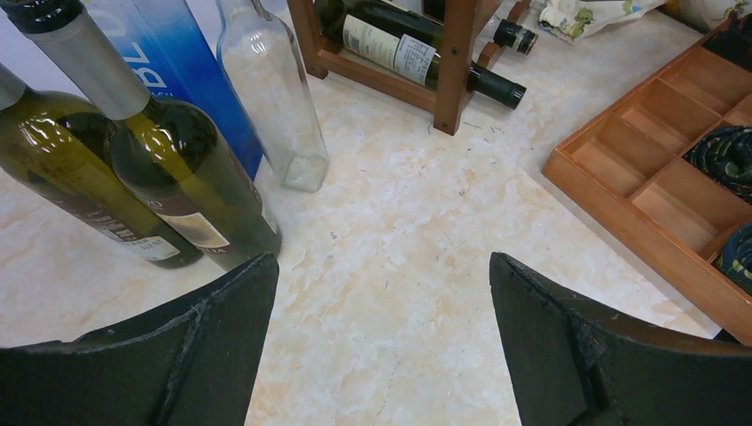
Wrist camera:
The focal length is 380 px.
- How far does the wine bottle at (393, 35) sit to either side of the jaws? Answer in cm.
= right by 1.3
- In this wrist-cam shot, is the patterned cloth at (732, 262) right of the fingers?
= yes
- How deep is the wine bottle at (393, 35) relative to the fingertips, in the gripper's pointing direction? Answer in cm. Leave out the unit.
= 38.8
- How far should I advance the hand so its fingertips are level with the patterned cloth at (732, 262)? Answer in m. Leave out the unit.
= 0.099
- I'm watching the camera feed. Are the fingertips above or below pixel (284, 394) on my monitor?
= above
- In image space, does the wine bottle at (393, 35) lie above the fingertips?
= yes
